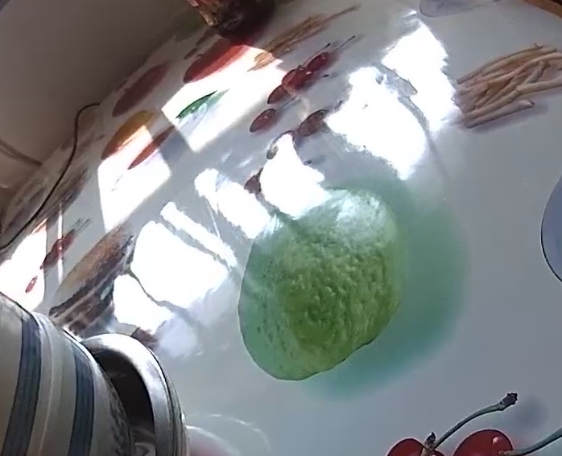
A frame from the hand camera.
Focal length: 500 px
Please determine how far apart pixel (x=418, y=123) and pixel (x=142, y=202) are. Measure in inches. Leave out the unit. 8
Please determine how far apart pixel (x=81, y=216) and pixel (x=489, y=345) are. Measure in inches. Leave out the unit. 14
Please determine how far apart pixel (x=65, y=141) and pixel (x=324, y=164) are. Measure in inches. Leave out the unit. 21
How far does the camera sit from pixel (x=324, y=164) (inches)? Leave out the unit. 9
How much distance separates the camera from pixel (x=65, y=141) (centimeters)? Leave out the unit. 65
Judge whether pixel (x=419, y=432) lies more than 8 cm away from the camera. yep
